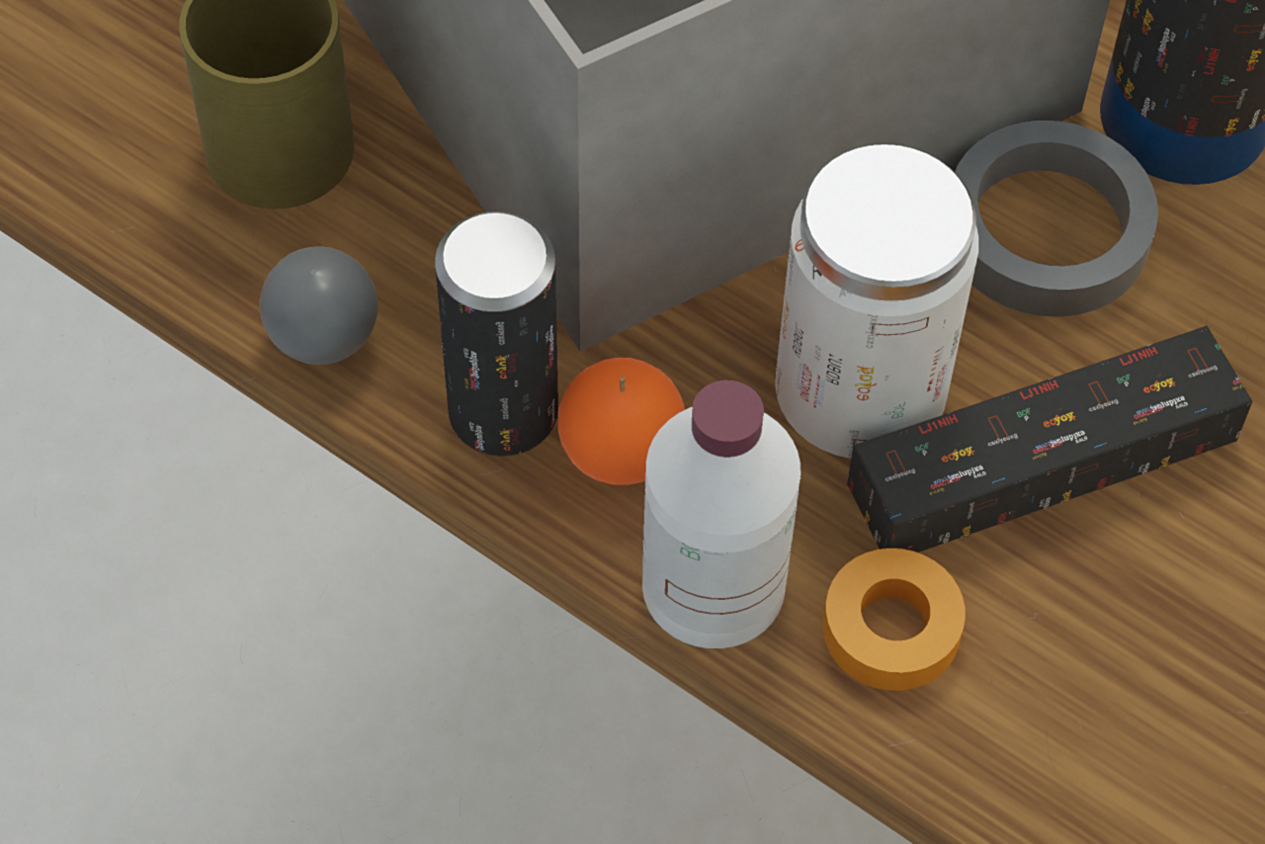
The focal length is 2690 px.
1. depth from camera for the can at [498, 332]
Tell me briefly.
Estimated at 1.19 m.
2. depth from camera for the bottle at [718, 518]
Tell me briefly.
Estimated at 1.14 m.
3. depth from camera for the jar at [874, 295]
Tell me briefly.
Estimated at 1.17 m.
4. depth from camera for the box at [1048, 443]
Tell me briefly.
Estimated at 1.25 m.
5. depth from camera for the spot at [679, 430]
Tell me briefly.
Estimated at 1.15 m.
